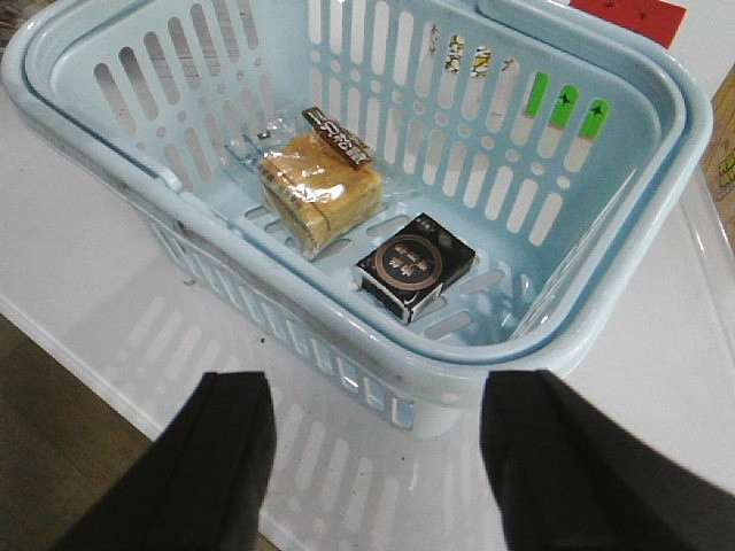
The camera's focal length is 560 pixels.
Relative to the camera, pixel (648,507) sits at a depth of 68mm.
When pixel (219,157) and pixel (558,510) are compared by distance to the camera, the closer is pixel (558,510).
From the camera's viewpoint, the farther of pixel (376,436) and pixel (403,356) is pixel (376,436).
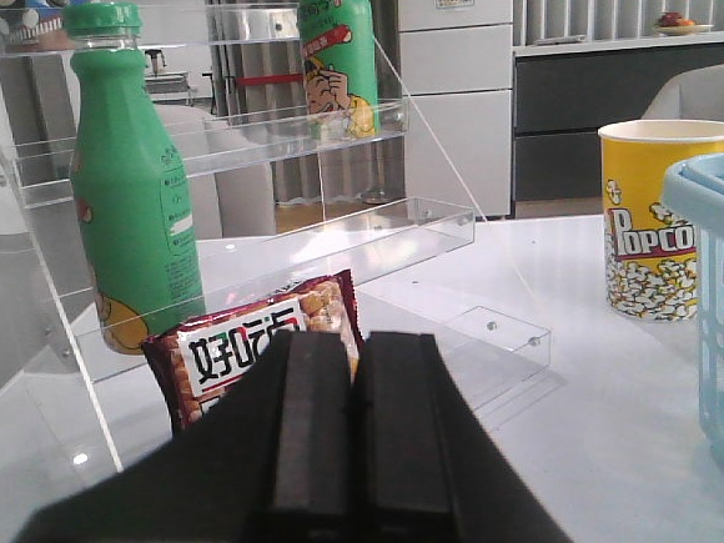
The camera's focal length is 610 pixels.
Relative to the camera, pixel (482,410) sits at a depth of 480mm.
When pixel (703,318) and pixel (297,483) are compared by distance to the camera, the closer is pixel (297,483).
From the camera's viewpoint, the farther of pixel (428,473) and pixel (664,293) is pixel (664,293).
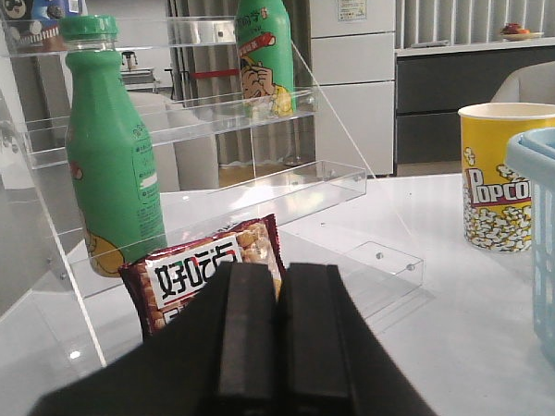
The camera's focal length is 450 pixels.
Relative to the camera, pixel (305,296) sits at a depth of 98mm.
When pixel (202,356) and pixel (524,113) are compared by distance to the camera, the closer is pixel (202,356).
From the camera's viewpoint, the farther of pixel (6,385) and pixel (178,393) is pixel (6,385).
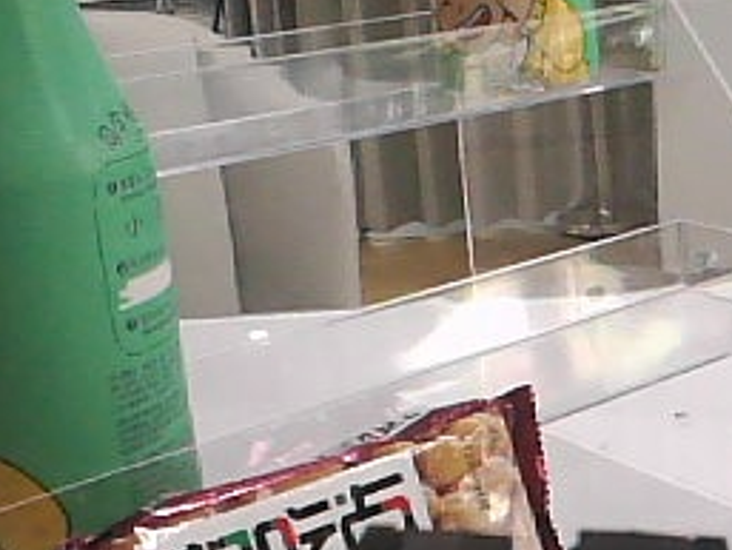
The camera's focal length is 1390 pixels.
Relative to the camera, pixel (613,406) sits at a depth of 732mm.
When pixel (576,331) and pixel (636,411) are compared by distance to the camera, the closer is pixel (576,331).
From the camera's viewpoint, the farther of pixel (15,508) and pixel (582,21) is pixel (582,21).
